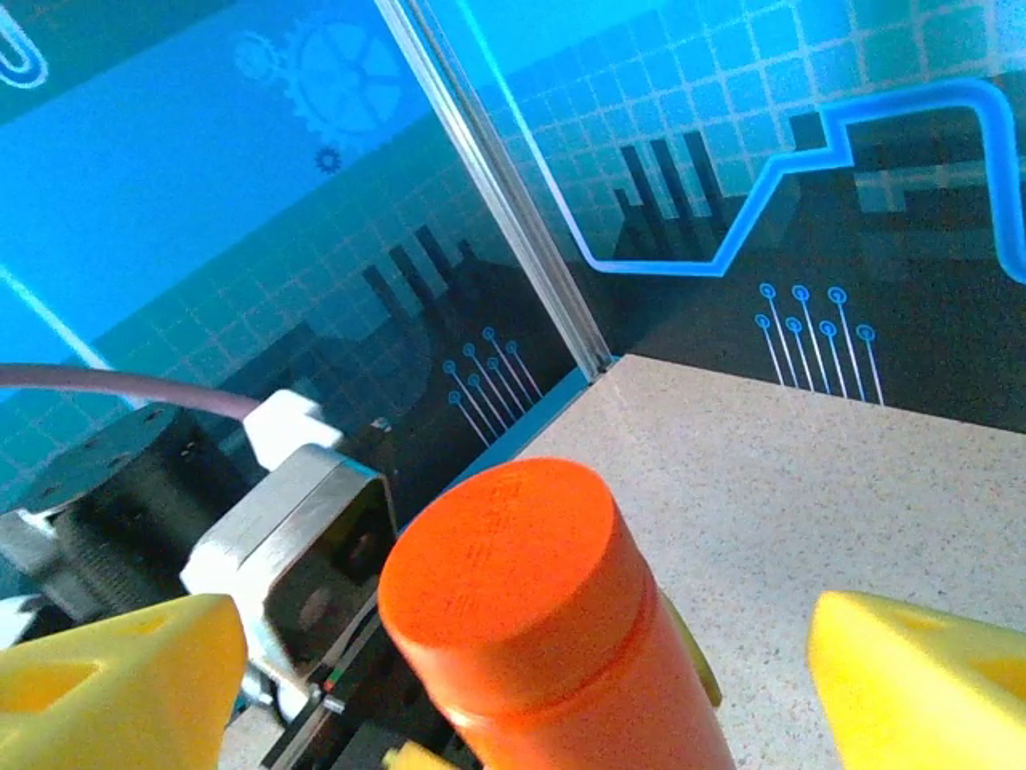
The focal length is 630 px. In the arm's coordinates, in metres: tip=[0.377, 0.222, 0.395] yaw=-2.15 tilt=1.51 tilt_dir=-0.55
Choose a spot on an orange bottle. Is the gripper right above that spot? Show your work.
Orange bottle: at (518, 597)
Going straight down, the gripper lands at: (550, 658)
Gap right in the picture ≈ -0.003 m
Gap up in the picture ≈ 0.009 m
Picture right, in the arm's axes = (cos(yaw), sin(yaw)) = (cos(-2.15), sin(-2.15)) = (-0.547, -0.837)
Picture up, in the arm's axes = (-sin(yaw), cos(yaw)) = (0.837, -0.547)
Move = gap right · picture right + gap up · picture up = -0.003 · (-0.547, -0.837) + 0.009 · (0.837, -0.547) = (0.009, -0.002) m
Goal = tip + move = (0.377, 0.222) + (0.009, -0.002) = (0.386, 0.220) m
Distance to move = √(0.009² + (-0.002)²) = 0.009 m
Lined up (within 0.02 m)? 0.009 < 0.02, so yes
